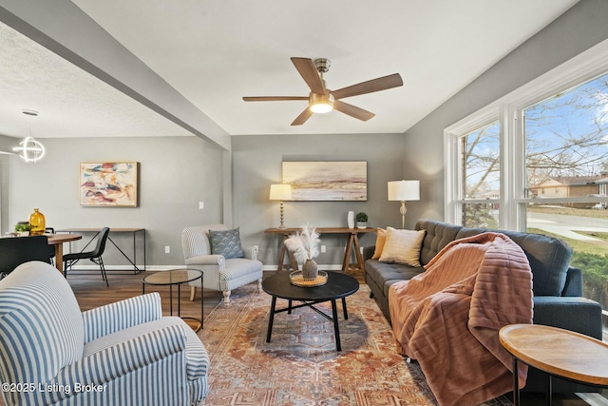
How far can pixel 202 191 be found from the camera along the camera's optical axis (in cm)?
460

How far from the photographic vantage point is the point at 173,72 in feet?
7.78

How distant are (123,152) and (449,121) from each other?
5.07m

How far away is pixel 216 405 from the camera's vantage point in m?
1.51

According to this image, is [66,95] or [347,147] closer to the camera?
[66,95]

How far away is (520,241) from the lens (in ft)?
5.70

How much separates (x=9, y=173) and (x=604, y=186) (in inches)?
298

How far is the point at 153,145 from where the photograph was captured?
457cm

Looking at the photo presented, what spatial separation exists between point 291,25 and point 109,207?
14.9 feet

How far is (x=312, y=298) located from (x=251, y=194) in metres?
2.86

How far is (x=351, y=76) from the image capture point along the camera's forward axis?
2.45 metres

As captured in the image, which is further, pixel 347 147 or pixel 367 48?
pixel 347 147

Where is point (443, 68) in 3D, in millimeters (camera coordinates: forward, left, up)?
(2344, -1240, 1194)

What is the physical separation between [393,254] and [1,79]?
424cm

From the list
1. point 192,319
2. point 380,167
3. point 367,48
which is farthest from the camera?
point 380,167

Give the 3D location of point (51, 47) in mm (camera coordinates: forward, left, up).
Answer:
(1472, 1411, 872)

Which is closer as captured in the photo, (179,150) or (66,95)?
(66,95)

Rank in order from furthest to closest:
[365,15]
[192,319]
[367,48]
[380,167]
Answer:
[380,167] → [192,319] → [367,48] → [365,15]

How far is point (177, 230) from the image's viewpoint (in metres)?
4.59

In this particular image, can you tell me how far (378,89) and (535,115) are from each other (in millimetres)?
1252

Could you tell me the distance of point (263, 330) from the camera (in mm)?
2367

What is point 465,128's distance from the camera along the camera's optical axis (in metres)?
2.86

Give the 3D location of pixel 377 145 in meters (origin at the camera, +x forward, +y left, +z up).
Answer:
(4.45, -1.25, 0.98)
